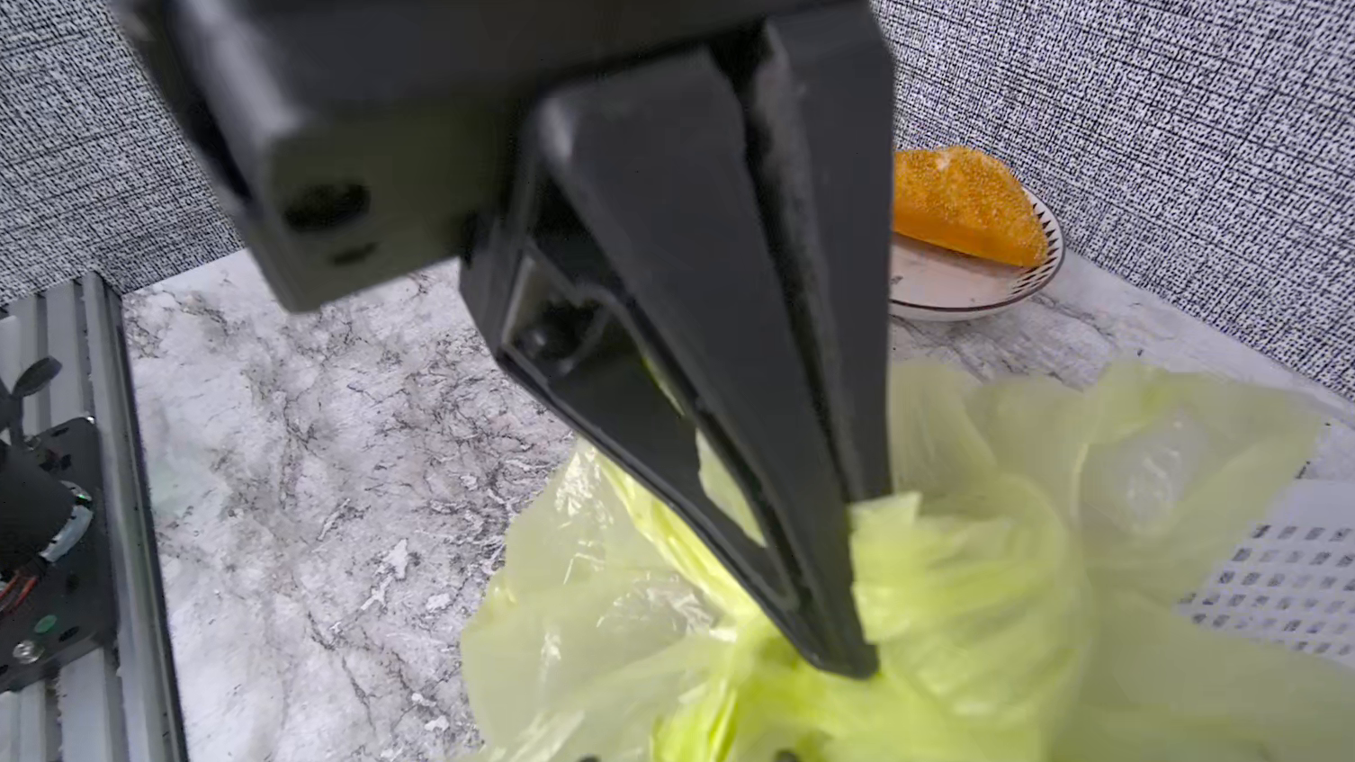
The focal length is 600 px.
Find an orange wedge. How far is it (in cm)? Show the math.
Location: (964, 208)
Opposite edges: (960, 252), (983, 153)
Span in pixels = √((983 − 960)² + (252 − 153)²) = 102 px
True span ≈ 8.1 cm
Distance from the camera = focal length × true span / span in pixels = 600 × 8.1 / 102 = 47.6 cm
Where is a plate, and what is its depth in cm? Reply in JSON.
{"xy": [946, 287], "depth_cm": 50.1}
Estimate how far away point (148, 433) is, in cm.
45.8
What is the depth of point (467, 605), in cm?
35.8
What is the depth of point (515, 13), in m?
0.058
